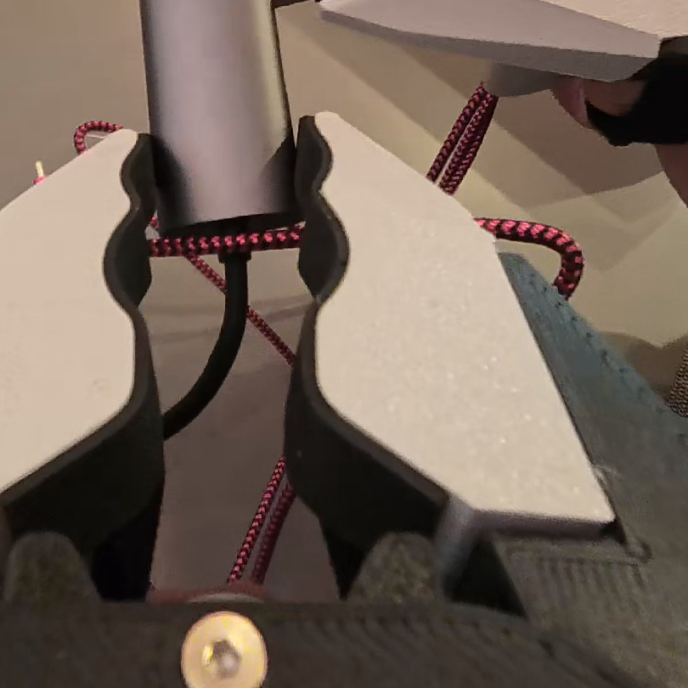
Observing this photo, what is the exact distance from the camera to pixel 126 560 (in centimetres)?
25.8

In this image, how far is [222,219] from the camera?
0.125 metres

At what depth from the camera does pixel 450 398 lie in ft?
0.258

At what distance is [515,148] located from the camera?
1.206 feet

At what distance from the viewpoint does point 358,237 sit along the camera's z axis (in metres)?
0.096

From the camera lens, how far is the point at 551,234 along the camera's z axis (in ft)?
0.500

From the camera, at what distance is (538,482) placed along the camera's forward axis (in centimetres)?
7.4

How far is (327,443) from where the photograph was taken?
7.5cm
